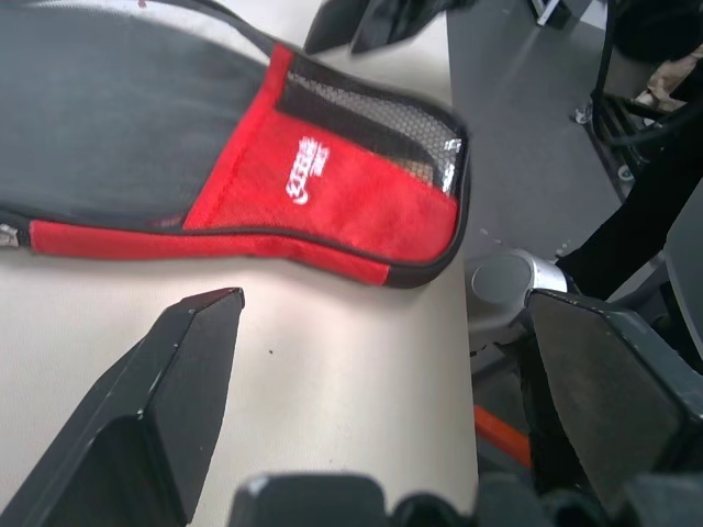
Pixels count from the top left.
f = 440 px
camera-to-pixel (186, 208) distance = 18.3 centimeters
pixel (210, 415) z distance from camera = 8.0 centimeters
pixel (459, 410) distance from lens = 19.9 centimeters
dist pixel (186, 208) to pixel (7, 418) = 9.6 centimeters
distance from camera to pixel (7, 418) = 13.4 centimeters
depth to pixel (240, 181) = 19.8 centimeters
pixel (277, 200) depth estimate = 19.9 centimeters
